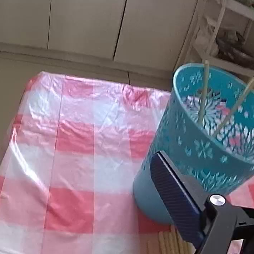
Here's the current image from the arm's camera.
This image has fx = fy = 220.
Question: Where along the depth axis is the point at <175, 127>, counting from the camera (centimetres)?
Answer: Approximately 17.9 cm.

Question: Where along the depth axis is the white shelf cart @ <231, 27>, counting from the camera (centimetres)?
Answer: Approximately 101.8 cm.

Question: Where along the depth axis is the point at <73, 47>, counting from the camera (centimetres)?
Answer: Approximately 111.3 cm.

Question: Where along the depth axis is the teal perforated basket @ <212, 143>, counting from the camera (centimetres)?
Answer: Approximately 15.0 cm.

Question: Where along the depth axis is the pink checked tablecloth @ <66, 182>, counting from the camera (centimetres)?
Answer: Approximately 25.8 cm.

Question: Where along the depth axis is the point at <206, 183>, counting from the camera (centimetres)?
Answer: Approximately 17.5 cm.

